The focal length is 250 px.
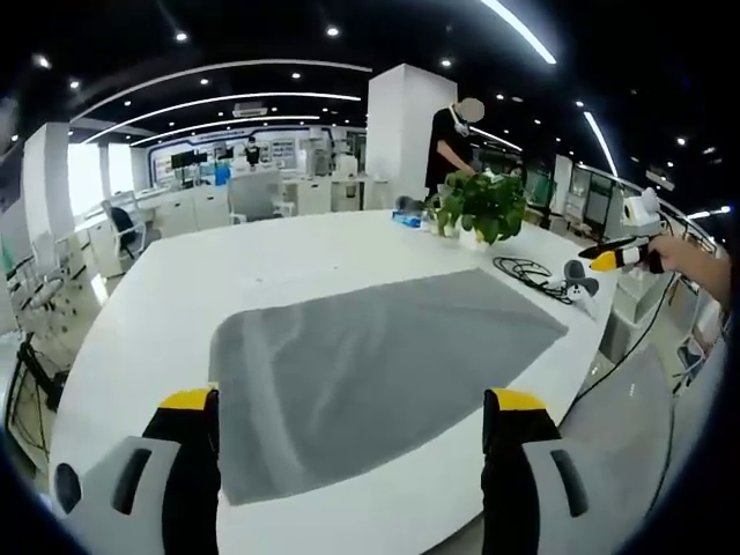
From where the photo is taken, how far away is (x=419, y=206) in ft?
3.297

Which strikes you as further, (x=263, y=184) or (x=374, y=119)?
(x=374, y=119)

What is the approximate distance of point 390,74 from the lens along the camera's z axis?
8.986 ft

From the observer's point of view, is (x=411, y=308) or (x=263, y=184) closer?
(x=411, y=308)

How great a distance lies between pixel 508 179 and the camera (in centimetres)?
67.5

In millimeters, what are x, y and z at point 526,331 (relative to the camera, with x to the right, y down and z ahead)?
(347, 103, 423)

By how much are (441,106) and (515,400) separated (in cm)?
405.8

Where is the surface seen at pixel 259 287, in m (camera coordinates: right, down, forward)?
(-0.232, 0.012, 0.524)

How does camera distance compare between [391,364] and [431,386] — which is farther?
[391,364]

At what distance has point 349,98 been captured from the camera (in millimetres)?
4399

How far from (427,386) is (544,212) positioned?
6.562 ft

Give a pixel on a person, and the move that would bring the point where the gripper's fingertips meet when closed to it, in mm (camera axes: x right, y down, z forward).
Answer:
[453, 139], offset (683, -1106, 1374)

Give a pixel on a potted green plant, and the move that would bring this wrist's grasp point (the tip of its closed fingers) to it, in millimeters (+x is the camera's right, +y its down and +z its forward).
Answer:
(480, 206), offset (392, -299, 586)

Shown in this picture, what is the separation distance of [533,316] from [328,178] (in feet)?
9.298

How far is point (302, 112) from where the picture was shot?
5.342 meters

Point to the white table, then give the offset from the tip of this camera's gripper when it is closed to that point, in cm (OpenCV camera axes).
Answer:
(174, 301), offset (-43.2, -0.6, 32.0)

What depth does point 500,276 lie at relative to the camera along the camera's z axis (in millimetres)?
647

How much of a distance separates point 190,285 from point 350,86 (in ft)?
16.957

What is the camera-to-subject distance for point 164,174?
394.2 cm

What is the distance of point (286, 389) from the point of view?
29.5 cm

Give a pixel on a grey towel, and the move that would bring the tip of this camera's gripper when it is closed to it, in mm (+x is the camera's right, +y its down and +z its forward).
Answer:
[370,376], offset (15, 81, 201)
